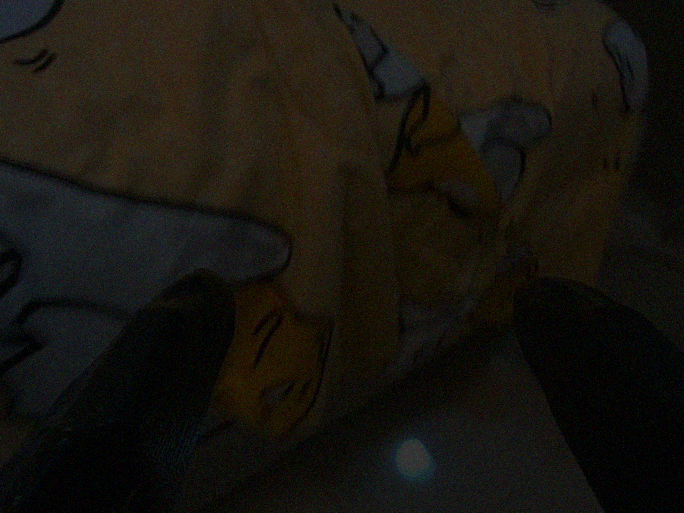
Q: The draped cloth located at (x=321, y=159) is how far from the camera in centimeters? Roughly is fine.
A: Roughly 30 centimetres from the viewpoint.
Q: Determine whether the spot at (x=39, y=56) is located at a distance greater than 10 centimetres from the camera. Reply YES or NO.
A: YES
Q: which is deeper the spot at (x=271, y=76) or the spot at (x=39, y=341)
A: That's the spot at (x=271, y=76).
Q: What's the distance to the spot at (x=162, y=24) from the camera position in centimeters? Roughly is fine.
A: Somewhere near 29 centimetres.
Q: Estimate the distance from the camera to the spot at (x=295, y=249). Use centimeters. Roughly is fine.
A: Maybe 31 centimetres.
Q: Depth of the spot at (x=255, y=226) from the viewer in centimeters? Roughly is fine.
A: Around 30 centimetres.
